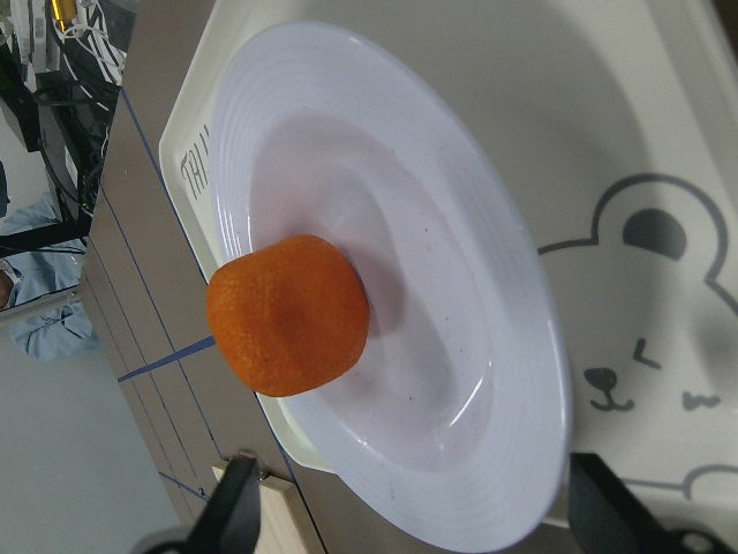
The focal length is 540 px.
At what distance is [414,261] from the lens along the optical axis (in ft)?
0.752

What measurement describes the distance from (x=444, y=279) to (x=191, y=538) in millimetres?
138

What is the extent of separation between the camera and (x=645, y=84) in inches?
5.26

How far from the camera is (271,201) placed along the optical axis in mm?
262

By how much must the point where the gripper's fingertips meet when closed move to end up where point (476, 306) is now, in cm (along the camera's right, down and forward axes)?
(2.9, -4.6, 4.9)

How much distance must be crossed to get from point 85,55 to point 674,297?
0.735 m

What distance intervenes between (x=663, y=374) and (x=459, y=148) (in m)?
0.090

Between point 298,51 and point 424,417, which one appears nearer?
point 298,51

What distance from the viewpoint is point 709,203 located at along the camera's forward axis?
13.2 cm

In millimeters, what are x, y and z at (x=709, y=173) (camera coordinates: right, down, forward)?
(82, -25, 129)

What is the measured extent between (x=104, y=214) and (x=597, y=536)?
0.727 metres

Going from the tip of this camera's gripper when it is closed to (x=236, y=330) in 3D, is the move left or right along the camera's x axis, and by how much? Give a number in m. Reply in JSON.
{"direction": "left", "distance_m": 0.068}

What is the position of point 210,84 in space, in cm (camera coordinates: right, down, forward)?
(-9.4, -11.2, 31.3)

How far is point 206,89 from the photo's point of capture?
0.319 meters

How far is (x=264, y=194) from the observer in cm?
25.9

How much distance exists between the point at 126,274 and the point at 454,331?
63.9 centimetres

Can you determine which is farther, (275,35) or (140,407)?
(140,407)

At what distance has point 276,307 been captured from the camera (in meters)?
0.226

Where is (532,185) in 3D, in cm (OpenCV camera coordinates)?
(5.1, -2.9, 17.0)

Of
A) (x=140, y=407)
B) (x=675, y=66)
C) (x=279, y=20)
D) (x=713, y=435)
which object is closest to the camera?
(x=675, y=66)

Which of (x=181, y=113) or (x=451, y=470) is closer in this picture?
(x=451, y=470)

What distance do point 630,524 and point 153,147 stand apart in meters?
0.447

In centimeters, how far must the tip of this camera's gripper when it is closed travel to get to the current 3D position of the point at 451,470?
6.4

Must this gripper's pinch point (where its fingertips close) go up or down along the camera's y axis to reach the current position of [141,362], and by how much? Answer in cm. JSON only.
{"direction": "down", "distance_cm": 8.6}

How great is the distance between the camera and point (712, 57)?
120mm

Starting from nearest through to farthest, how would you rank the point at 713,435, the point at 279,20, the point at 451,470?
the point at 713,435, the point at 451,470, the point at 279,20

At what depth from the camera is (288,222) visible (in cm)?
26.9
